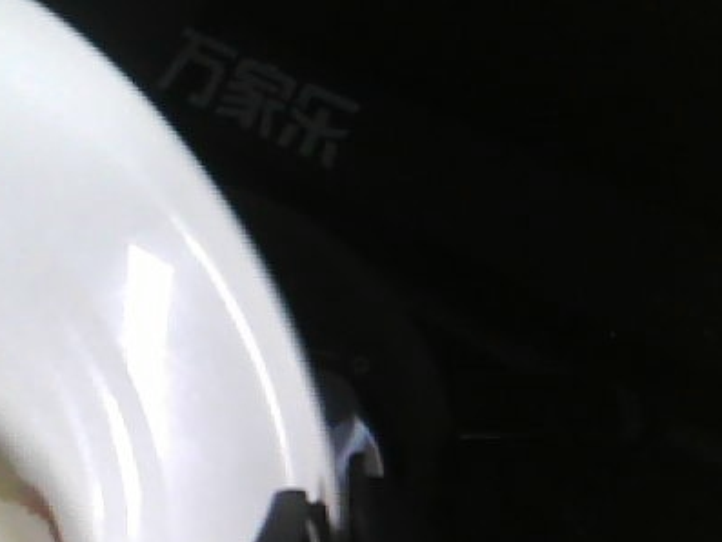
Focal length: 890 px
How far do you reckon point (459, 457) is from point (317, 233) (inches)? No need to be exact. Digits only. 2
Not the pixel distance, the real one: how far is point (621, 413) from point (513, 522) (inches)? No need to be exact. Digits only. 1
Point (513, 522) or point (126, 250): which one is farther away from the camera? point (513, 522)
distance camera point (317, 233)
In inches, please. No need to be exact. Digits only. 7
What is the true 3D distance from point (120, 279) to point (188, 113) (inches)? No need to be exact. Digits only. 3
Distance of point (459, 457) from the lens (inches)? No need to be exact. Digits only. 7
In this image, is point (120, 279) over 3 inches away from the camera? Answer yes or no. Yes.
